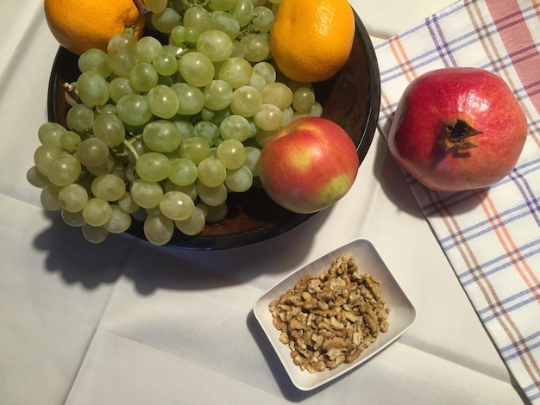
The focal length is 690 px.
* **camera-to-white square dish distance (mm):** 567
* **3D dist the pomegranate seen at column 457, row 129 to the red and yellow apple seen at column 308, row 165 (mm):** 113
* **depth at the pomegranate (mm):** 503
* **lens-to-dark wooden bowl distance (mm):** 540
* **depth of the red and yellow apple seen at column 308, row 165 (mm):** 491
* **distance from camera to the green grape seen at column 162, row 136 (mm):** 474
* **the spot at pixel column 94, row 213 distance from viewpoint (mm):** 483
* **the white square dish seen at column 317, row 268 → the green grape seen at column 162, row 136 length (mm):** 176
